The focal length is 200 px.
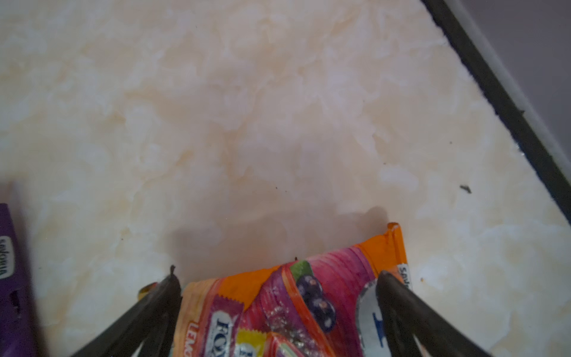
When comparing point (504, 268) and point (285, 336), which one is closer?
point (285, 336)

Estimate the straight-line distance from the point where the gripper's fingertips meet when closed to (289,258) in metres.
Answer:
0.035

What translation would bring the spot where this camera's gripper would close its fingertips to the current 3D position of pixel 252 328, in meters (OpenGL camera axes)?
(-0.010, -0.014, 0.008)

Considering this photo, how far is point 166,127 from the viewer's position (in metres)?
0.139

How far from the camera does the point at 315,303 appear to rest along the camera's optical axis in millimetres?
89

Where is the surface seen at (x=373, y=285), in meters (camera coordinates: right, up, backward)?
(0.045, -0.051, -0.093)

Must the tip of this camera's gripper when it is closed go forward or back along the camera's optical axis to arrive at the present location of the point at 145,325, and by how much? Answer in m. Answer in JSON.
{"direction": "back", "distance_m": 0.023}

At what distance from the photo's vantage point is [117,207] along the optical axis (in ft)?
0.443

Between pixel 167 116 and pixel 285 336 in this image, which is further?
pixel 167 116

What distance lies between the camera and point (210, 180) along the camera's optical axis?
0.440 feet

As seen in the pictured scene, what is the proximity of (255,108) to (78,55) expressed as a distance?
136 millimetres

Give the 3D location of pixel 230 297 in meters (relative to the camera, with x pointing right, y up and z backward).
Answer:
(-0.022, -0.055, -0.092)

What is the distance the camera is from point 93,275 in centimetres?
13.1

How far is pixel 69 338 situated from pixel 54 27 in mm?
205

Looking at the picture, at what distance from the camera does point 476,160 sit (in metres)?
0.129

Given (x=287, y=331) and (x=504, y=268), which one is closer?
(x=287, y=331)

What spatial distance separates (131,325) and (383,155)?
146mm

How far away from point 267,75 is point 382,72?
0.257 feet

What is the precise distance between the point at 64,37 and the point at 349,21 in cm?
21.0

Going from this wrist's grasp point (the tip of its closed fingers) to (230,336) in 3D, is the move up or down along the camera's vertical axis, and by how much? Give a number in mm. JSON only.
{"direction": "down", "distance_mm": 17}

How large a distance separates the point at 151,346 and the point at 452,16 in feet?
0.809

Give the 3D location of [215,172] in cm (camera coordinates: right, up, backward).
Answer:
(-4.1, -0.2, -13.5)

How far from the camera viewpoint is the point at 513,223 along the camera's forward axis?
125mm

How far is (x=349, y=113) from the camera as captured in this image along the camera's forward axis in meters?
0.135

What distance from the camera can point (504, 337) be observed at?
0.391ft
